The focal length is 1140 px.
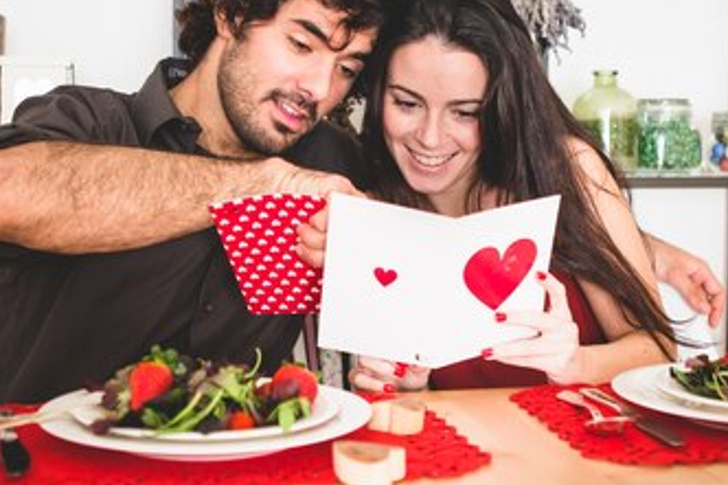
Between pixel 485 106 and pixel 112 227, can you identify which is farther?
pixel 485 106

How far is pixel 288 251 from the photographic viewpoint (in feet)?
5.21

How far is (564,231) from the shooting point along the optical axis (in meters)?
2.01

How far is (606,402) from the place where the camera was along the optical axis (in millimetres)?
1242

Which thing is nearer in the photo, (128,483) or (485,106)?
(128,483)

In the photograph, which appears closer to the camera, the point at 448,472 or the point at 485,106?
the point at 448,472

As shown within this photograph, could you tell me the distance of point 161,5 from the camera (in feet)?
9.45

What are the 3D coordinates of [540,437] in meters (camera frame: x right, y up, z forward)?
(0.18, -0.20, 1.18)

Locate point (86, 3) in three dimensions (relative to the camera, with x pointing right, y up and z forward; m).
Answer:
(-0.70, 0.60, 2.85)

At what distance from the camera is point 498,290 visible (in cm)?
140

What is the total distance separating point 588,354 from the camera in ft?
5.48

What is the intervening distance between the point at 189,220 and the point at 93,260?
0.36m

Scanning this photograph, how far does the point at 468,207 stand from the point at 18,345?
0.88 metres

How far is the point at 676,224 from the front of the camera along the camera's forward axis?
3.25m

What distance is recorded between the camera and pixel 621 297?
6.38 ft

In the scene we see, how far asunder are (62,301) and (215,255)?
0.26 meters

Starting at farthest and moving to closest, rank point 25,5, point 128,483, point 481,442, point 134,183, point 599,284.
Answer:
point 25,5, point 599,284, point 134,183, point 481,442, point 128,483

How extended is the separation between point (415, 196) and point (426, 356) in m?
0.83

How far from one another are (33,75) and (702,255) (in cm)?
189

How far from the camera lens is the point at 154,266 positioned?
74.6 inches

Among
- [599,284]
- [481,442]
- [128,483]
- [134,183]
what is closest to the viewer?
[128,483]

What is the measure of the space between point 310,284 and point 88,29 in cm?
150

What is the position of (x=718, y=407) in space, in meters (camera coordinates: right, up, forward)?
(0.37, -0.17, 1.18)
